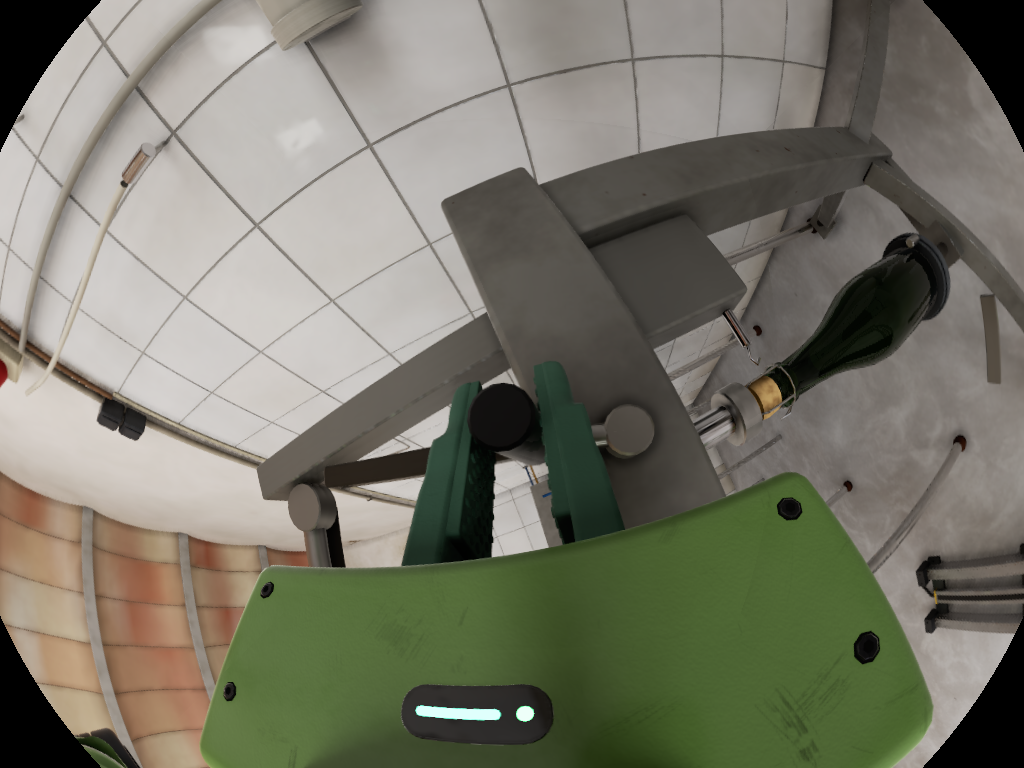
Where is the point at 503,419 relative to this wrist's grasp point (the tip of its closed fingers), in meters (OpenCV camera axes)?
(-0.003, 0.012, -0.053)

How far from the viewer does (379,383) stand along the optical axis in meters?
0.25

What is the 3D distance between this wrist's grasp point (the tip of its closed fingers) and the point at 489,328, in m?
0.10

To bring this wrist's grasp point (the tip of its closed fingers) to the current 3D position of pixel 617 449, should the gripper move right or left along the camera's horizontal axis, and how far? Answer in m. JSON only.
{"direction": "right", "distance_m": 0.047}

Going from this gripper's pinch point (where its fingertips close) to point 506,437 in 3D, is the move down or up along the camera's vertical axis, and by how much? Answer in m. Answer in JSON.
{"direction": "down", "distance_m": 0.017}

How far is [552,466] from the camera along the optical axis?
0.257ft

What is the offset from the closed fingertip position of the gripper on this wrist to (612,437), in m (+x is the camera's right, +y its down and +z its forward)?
(0.045, 0.027, 0.001)

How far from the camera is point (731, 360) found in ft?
4.89

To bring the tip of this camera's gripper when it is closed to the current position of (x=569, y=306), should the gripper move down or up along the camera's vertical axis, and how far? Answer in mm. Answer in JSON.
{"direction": "up", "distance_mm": 43}

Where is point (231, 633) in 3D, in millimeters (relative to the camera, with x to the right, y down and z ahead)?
(-1761, 1566, 1176)

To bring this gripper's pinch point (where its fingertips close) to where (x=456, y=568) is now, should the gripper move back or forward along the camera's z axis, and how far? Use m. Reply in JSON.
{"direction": "back", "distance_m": 0.099}

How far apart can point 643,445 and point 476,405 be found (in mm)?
86

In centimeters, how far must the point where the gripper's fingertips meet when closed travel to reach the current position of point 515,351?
5.1

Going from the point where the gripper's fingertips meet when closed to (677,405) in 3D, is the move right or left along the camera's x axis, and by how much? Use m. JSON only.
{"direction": "right", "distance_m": 0.088}

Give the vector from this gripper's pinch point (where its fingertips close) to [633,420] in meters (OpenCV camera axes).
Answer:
(0.055, 0.019, 0.001)

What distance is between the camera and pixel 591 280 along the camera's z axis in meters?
0.20

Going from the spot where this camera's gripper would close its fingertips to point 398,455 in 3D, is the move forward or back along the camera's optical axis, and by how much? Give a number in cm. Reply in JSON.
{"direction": "forward", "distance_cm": 7.4}

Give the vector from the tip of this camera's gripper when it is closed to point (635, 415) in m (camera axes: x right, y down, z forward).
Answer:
(0.056, 0.017, 0.001)
